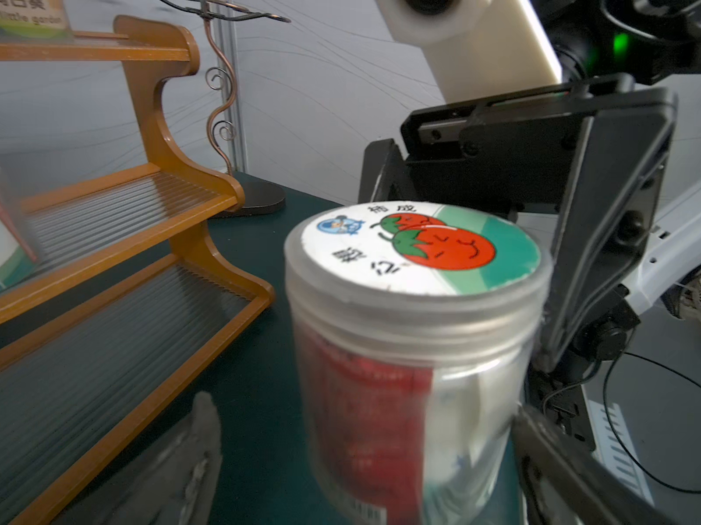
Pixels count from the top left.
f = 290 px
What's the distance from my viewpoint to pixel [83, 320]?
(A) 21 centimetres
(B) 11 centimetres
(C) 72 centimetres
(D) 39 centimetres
(D) 39 centimetres

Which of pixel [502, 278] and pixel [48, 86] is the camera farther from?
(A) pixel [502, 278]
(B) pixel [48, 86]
(B) pixel [48, 86]

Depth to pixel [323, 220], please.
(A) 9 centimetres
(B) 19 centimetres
(A) 9 centimetres

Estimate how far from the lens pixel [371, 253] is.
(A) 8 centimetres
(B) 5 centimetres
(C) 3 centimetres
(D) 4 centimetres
(A) 8 centimetres

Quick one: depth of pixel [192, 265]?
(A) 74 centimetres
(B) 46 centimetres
(B) 46 centimetres

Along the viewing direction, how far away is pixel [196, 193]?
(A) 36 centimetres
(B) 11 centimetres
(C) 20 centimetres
(A) 36 centimetres

